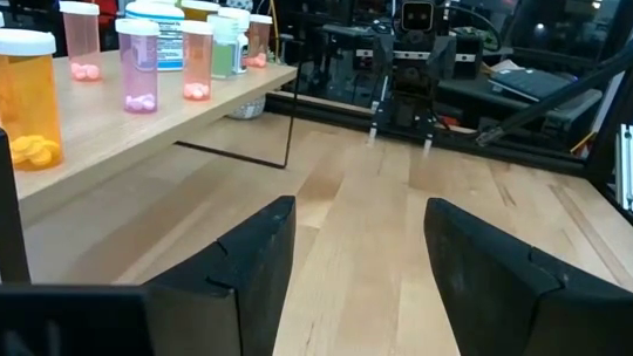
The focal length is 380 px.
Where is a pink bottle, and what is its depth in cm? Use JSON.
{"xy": [138, 32], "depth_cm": 27.6}
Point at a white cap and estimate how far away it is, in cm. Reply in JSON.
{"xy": [5, 41], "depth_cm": 18.6}
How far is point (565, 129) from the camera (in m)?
0.833
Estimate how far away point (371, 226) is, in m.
0.475
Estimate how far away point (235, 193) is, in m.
0.495
